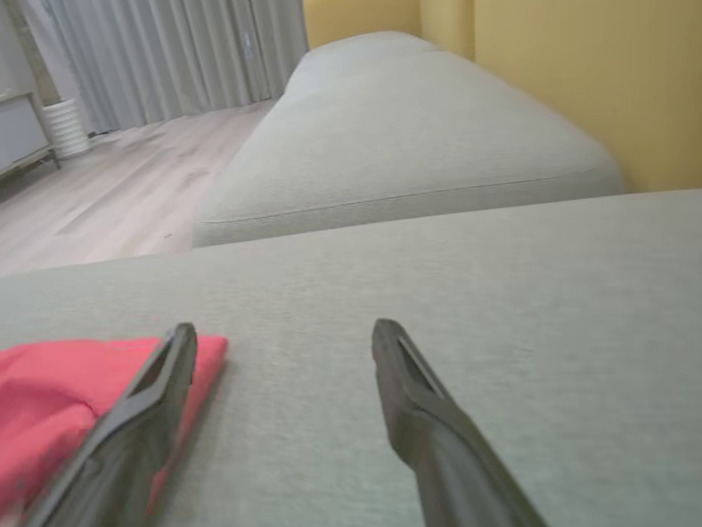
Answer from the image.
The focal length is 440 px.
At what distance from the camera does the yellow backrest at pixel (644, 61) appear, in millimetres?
570mm.
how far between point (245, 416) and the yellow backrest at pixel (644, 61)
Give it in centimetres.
61.5cm.
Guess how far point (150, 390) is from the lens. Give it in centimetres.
7.9cm.
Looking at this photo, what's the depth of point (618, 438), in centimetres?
17.7cm.
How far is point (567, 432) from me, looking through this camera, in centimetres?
18.0cm.
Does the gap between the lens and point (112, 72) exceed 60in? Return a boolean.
True
